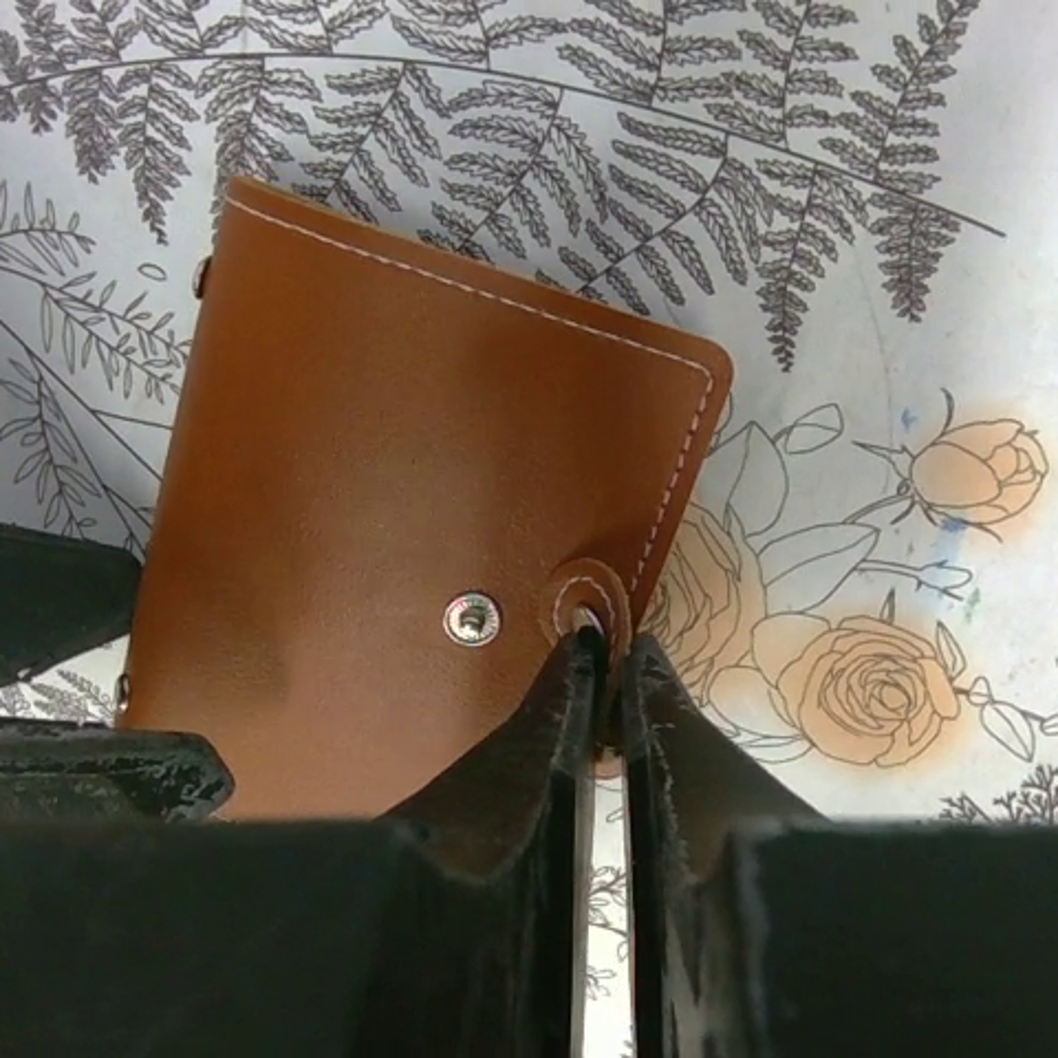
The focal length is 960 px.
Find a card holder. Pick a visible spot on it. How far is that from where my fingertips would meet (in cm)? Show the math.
Where the fingertips would meet: at (609, 657), depth ~ 14.9 cm
Card holder: at (439, 435), depth ~ 14.0 cm
Ahead = object depth - fingertip depth = 14.0 - 14.9 = -0.9 cm
Right of the fingertips ~ -2.5 cm
Down from the fingertips ~ -3.4 cm
Total distance = sqrt(ahead**2 + right**2 + down**2) = sqrt((-0.9)**2 + (-2.5)**2 + (-3.4)**2) = 4.3 cm
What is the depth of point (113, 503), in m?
0.17
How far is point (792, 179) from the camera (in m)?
0.14
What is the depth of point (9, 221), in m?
0.16
